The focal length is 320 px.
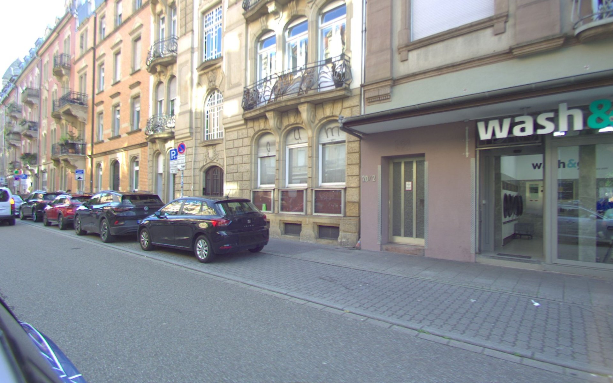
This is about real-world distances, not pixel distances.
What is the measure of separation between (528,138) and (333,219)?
4.88 metres

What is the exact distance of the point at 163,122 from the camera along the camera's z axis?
1584 cm

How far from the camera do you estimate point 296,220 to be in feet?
32.7

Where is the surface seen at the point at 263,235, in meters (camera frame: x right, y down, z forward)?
(-0.87, 1.00, 7.27)

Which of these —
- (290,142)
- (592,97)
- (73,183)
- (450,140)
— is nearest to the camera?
(592,97)

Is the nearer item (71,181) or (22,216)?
(22,216)

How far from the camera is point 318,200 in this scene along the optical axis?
9613mm

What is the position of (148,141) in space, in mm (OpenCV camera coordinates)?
(-7853, -2408, 16289)

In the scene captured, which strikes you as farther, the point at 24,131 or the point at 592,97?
the point at 24,131

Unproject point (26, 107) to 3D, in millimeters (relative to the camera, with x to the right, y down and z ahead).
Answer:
(-30311, -8907, 35116)

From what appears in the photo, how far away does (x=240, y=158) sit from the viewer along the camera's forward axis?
39.1 ft

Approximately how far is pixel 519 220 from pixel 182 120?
1363cm

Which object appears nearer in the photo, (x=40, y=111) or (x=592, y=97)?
(x=592, y=97)

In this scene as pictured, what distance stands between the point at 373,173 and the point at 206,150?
8106 mm

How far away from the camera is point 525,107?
235 inches

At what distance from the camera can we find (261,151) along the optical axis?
1161cm

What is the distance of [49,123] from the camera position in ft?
101

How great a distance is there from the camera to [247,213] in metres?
7.30

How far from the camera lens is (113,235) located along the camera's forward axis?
373 inches

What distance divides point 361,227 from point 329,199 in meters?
1.45

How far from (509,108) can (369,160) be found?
322 cm

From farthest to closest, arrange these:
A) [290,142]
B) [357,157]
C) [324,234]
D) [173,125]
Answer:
[173,125], [290,142], [324,234], [357,157]

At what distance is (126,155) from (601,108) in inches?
804
